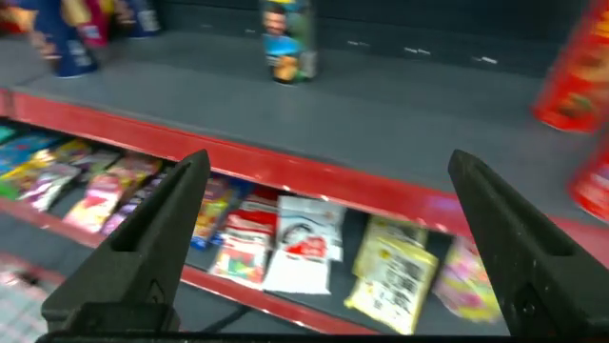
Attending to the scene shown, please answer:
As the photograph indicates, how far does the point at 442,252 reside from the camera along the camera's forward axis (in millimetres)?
722

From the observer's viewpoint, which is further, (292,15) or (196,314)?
(196,314)

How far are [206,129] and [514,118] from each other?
38.7cm

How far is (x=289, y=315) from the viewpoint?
67.5 centimetres

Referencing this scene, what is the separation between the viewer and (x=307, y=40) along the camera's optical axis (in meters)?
0.43

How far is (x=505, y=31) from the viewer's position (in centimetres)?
46.9

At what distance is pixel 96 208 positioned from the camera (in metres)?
0.82

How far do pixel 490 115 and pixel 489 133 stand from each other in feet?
0.15

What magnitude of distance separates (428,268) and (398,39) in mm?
473

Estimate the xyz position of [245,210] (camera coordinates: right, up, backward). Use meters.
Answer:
(-0.150, -0.095, -0.798)

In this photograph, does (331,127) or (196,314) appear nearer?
(331,127)

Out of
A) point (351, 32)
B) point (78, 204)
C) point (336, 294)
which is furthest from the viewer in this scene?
point (78, 204)

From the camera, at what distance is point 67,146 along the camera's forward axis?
101.8 cm

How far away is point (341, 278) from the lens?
68.8 cm

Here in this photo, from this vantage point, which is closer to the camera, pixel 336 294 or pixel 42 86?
pixel 42 86

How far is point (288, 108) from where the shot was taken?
420 mm

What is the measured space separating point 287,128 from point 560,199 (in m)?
0.28

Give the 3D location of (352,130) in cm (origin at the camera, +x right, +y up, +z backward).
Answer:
(5.7, 5.1, -38.1)

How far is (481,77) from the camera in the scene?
0.49 m

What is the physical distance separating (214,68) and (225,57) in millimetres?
45

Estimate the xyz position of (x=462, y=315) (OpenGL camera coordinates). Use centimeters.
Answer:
(31.6, -28.8, -63.6)

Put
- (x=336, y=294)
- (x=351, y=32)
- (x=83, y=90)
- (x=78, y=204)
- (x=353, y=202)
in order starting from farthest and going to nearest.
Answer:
(x=78, y=204) > (x=336, y=294) > (x=351, y=32) > (x=83, y=90) > (x=353, y=202)

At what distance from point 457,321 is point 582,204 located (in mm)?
440
